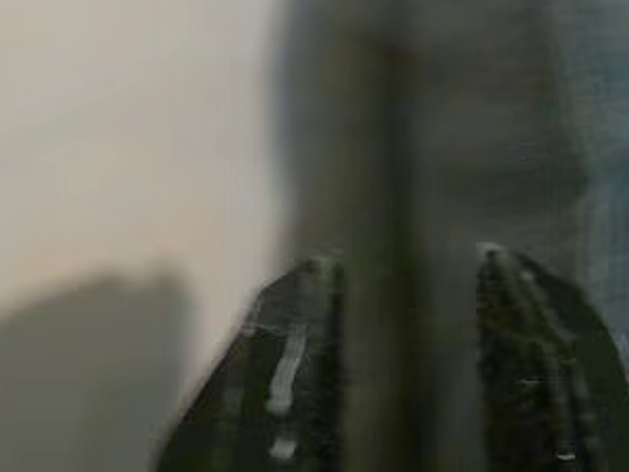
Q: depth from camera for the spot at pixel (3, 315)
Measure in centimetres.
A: That's 12.5 cm.
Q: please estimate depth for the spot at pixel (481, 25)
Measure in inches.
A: Somewhere near 6.5 in.
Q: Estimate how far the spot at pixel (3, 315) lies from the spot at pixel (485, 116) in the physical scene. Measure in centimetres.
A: My estimate is 9.1 cm.
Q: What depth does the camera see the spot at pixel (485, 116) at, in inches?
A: I'd estimate 6.2 in.
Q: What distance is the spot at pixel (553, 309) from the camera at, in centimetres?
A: 9.4 cm or so.
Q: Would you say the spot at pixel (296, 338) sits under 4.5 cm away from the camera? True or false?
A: False.
